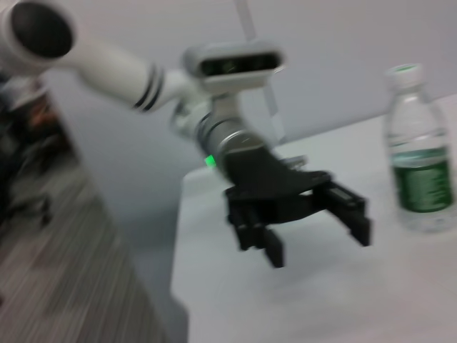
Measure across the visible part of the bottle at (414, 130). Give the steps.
True size ≈ 17.8 cm
Edges: (402, 65), (434, 232)
Size in pixels = √((434 − 402)² + (232 − 65)²) = 170 px
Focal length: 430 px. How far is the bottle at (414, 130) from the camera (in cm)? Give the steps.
Depth = focal length × true size / size in pixels = 430 × 17.8 / 170 = 45.0 cm
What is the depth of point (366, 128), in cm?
80.6
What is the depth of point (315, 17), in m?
0.787
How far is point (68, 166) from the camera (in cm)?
419.1
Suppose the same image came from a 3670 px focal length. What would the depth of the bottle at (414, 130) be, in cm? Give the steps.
Depth = focal length × true size / size in pixels = 3670 × 17.8 / 170 = 384.3 cm
